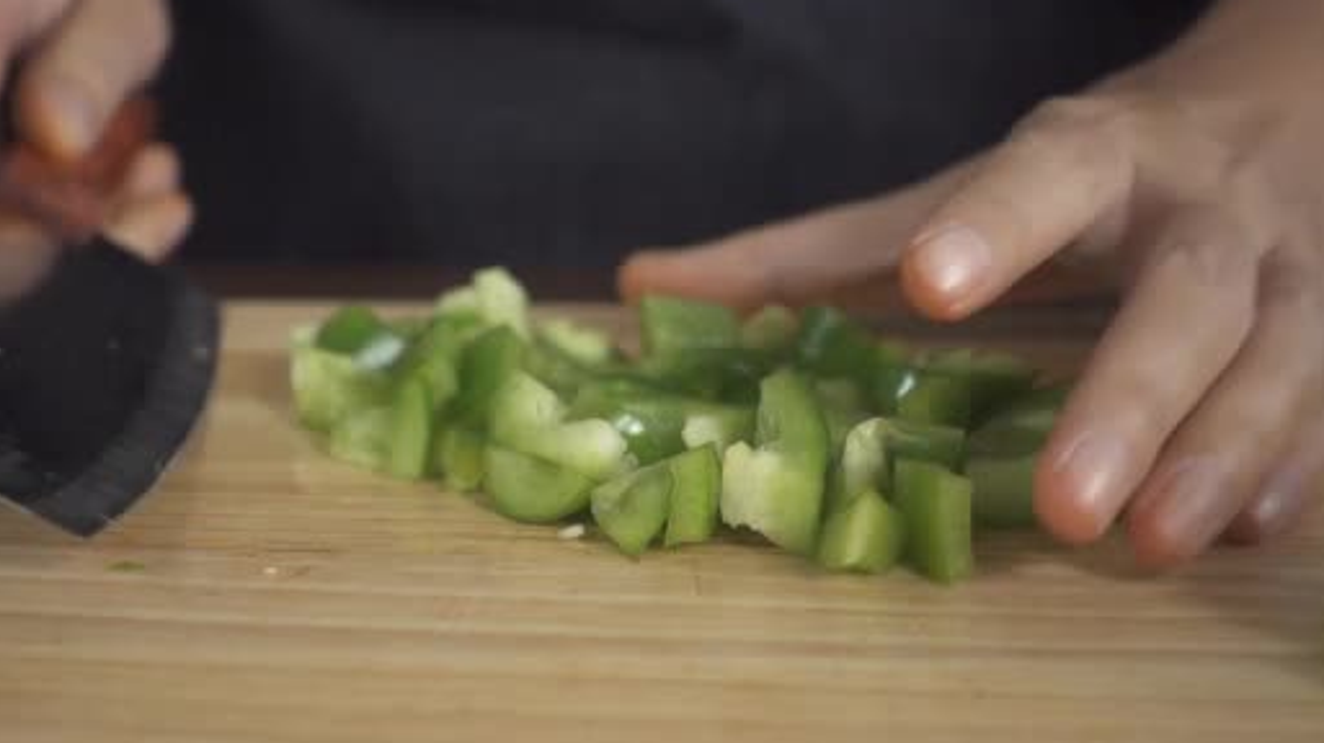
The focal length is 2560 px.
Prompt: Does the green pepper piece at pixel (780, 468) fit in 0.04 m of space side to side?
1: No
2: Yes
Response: 2

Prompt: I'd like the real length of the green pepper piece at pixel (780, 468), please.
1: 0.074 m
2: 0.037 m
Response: 2

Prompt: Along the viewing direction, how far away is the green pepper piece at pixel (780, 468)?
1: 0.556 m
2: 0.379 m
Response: 1

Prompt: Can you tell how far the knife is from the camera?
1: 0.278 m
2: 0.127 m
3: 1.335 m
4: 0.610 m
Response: 4

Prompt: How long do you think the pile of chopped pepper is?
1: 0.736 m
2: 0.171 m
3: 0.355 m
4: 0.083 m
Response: 2

